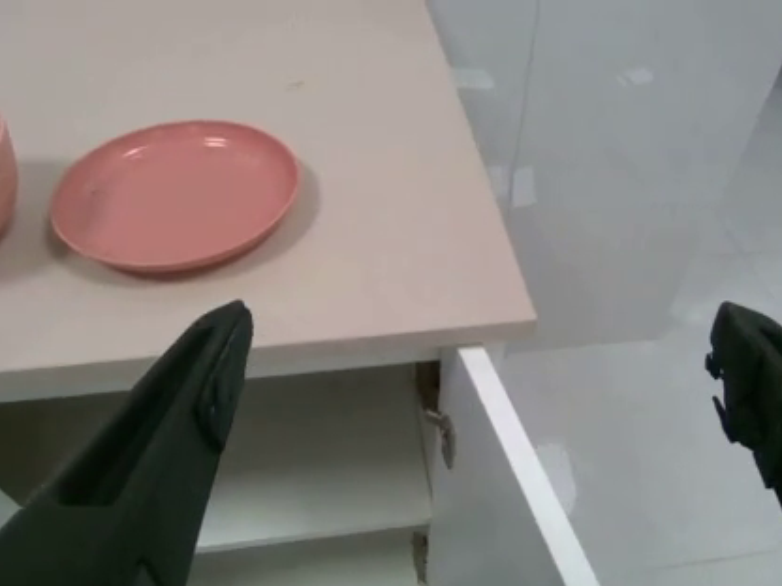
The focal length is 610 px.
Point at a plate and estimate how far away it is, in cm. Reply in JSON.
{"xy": [173, 198], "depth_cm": 42.0}
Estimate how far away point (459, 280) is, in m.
0.37
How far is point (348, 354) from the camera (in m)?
0.35
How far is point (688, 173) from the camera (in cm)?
105.8
